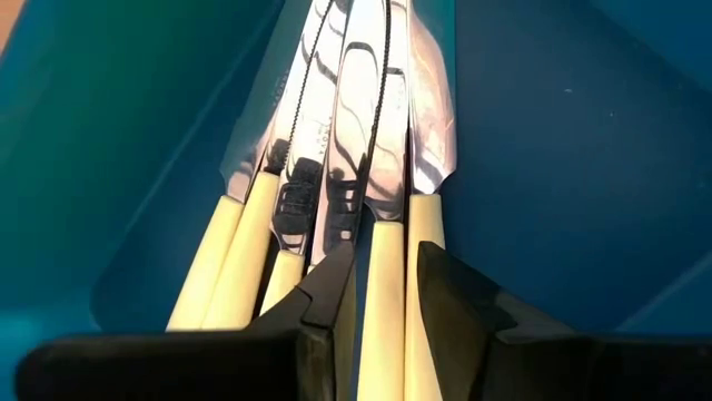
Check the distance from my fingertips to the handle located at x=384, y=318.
My estimate: 0.024 metres.
